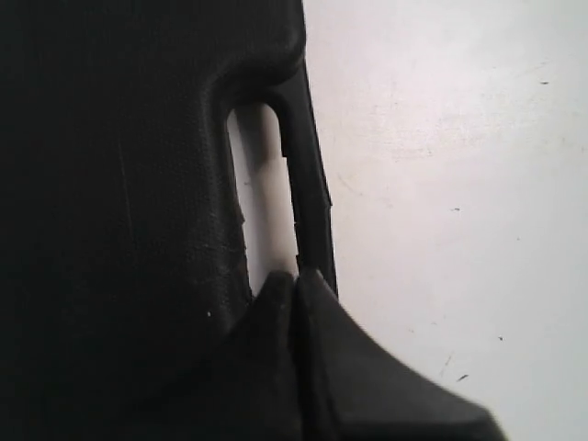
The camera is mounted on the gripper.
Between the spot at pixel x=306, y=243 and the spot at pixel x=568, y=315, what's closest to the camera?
the spot at pixel x=306, y=243

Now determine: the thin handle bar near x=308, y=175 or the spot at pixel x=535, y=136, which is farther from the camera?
the spot at pixel x=535, y=136

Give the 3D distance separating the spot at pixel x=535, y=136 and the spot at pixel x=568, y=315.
about 101 millimeters

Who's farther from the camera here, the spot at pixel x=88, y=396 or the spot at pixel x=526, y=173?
the spot at pixel x=526, y=173

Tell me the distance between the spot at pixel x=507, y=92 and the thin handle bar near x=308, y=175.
about 141 millimeters

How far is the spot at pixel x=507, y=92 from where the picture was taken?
about 248 millimeters

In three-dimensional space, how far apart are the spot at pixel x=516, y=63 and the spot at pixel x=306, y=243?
about 162 millimeters

